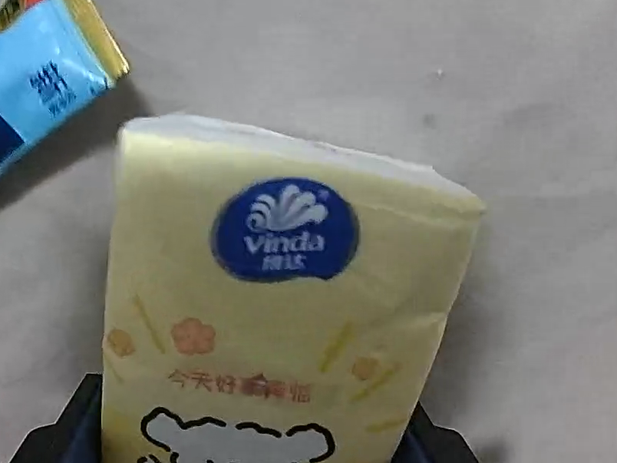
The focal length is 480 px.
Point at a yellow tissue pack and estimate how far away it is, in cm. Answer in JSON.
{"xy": [286, 278], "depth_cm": 7.9}
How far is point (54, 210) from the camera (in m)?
0.12
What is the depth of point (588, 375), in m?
0.10
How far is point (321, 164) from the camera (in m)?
0.07
